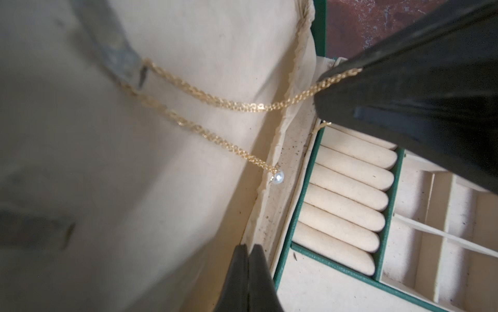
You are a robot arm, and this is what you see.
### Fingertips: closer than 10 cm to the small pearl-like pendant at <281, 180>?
yes

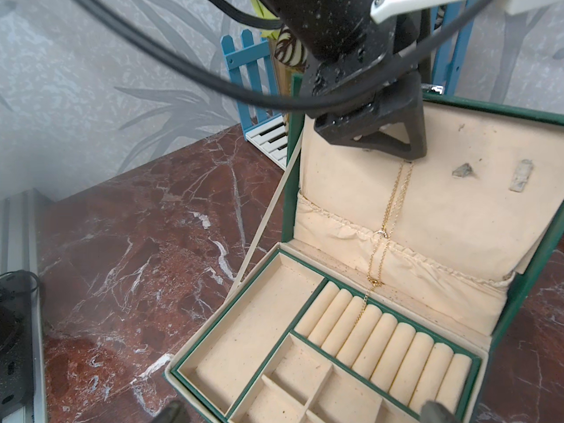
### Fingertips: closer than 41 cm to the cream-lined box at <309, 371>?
yes

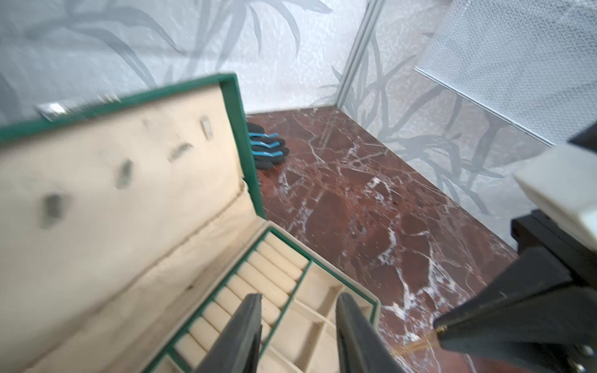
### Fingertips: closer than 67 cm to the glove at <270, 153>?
yes

